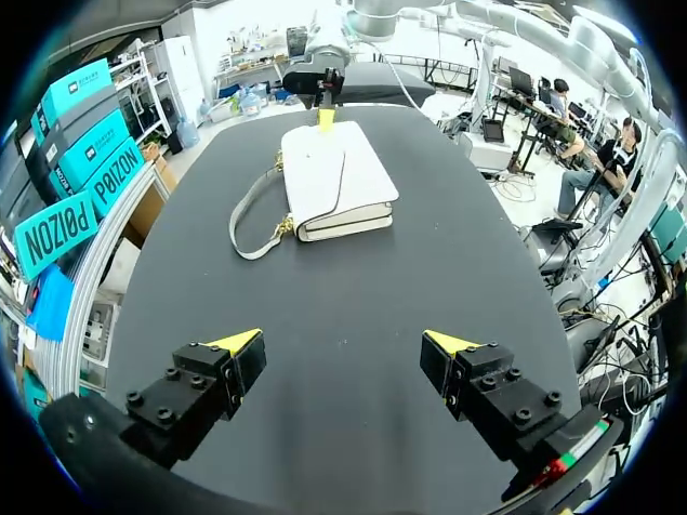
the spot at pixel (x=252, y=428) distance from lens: 0.172 m.
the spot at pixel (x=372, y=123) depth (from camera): 0.546 m.
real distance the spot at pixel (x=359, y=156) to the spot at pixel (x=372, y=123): 0.332 m.
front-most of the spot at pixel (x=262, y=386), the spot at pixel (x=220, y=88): The spot at pixel (x=262, y=386).
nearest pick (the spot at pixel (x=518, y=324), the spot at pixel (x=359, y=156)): The spot at pixel (x=518, y=324).
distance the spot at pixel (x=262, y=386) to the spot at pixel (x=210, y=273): 0.177 m.
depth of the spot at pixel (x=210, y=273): 0.287 m.
